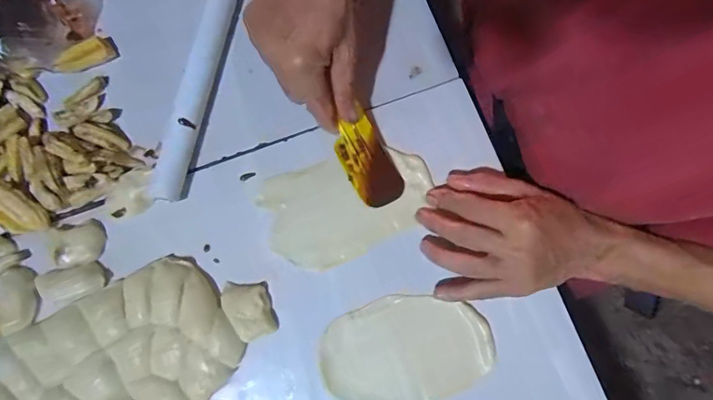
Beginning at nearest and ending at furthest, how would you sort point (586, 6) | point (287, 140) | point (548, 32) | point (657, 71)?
point (657, 71) < point (586, 6) < point (548, 32) < point (287, 140)

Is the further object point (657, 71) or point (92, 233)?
point (92, 233)

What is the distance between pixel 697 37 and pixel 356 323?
11.58 inches

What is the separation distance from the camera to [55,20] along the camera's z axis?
1.253 ft

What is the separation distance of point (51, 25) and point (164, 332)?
0.300 m

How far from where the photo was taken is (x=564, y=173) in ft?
1.087

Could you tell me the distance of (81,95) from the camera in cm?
38.2

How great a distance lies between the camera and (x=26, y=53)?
0.380 metres

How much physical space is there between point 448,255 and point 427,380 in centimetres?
10.7

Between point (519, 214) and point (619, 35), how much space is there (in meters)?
0.134

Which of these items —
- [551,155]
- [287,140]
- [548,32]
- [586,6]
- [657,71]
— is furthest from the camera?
[287,140]

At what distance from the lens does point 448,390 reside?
345 millimetres

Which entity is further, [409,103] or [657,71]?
[409,103]

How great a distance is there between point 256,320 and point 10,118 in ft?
0.934

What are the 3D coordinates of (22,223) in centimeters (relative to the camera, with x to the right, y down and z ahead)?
(-28.8, 2.0, 35.8)

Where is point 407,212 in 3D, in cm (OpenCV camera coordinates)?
(4.5, 1.1, 37.1)

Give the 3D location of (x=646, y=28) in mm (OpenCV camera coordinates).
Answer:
(160, -95, 229)

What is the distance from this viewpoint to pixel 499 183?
350 millimetres

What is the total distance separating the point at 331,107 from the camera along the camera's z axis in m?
0.324

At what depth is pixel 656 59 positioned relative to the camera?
0.753 feet

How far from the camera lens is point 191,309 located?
34.4 cm
